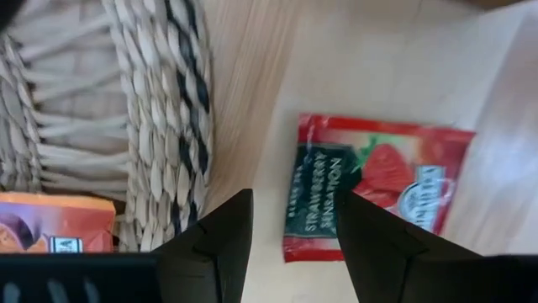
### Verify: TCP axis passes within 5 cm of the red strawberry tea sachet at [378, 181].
yes

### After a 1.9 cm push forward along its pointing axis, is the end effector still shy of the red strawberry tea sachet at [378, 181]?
no

